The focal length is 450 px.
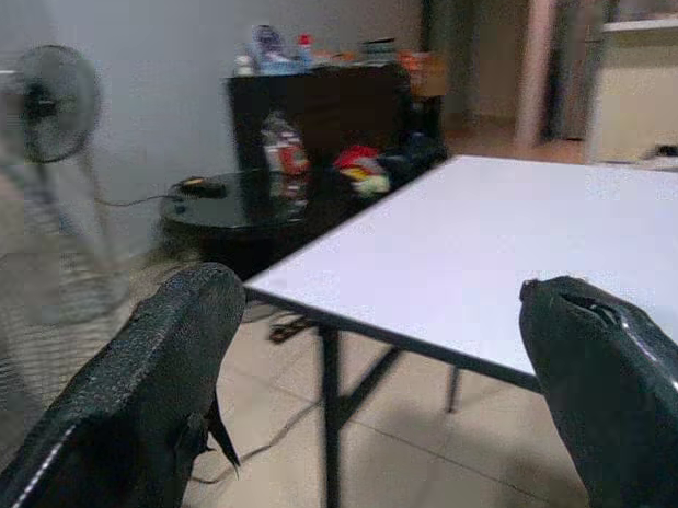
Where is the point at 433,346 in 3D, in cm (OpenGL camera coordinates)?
(8.3, -8.1, -39.4)

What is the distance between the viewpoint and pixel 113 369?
6.1 centimetres

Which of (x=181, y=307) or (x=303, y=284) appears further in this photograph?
(x=303, y=284)

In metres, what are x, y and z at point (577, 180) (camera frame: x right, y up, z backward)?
(0.435, 0.135, -0.807)

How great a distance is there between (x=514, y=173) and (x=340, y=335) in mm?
540

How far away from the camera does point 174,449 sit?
0.220 feet

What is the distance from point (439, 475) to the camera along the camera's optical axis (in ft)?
3.008

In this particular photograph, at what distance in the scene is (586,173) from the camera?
0.820 m

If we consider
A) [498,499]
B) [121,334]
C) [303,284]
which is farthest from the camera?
[498,499]

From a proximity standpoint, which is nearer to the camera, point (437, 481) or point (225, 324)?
point (225, 324)

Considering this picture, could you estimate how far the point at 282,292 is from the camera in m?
0.496

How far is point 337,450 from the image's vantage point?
1.907ft

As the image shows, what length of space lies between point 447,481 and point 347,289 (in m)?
0.624

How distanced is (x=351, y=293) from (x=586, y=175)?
1.921 feet

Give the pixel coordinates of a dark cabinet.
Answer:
(340, 101)

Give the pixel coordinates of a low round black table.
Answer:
(229,204)

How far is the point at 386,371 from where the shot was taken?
2.104 feet

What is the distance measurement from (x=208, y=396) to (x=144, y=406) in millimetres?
17

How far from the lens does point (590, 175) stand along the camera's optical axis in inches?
32.15
